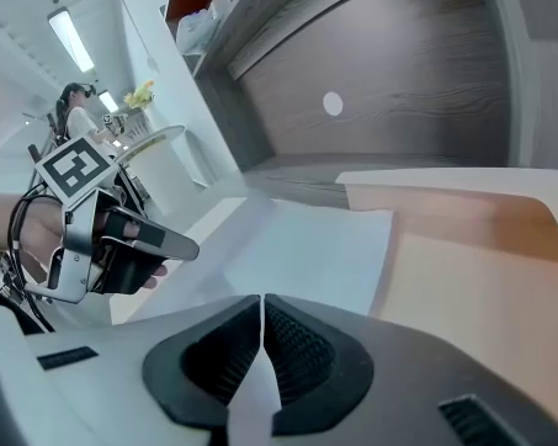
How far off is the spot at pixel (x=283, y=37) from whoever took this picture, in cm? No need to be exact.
Around 28 centimetres.

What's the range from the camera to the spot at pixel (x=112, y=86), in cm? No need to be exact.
Estimated at 219 centimetres.

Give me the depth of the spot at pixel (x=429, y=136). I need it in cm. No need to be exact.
Approximately 24 centimetres.

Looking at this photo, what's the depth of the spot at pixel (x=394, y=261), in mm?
Depth: 158 millimetres.

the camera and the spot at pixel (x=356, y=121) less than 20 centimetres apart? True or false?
False

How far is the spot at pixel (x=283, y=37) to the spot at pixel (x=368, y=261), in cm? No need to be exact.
43 centimetres or so.

